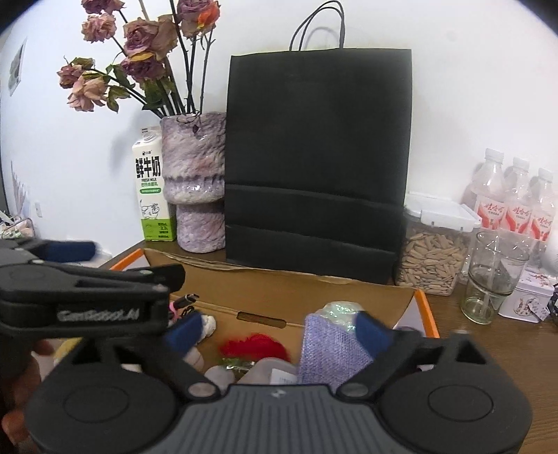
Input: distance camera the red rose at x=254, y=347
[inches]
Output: Around 8.7 in.
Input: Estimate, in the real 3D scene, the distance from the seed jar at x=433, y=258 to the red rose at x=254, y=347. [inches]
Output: 10.3 in or so.
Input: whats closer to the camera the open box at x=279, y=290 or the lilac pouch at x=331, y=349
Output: Going with the lilac pouch.
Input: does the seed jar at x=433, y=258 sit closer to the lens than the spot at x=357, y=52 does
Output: No
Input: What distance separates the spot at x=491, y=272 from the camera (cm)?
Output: 27.4 cm, roughly.
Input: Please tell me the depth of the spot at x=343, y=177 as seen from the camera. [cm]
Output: It's 31.3 cm away.
